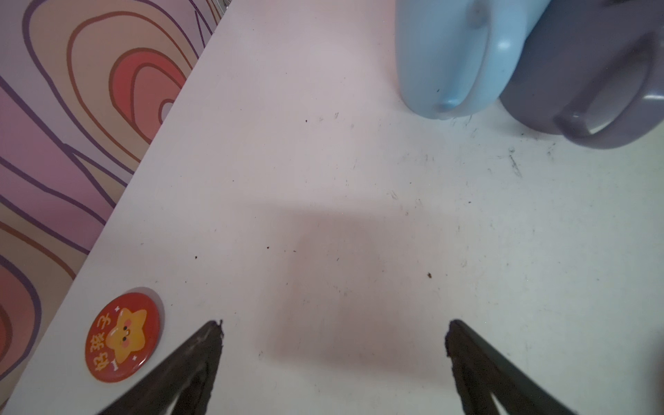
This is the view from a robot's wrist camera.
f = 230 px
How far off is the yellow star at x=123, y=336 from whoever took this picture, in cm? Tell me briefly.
Looks like 15 centimeters.
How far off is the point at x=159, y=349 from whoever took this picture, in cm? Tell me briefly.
Looks like 15 centimeters.
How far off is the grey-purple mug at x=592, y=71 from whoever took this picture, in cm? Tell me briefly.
Looks like 12 centimeters.
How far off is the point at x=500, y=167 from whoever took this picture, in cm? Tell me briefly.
Looks like 16 centimeters.
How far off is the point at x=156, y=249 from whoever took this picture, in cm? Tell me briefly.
Looks like 18 centimeters.
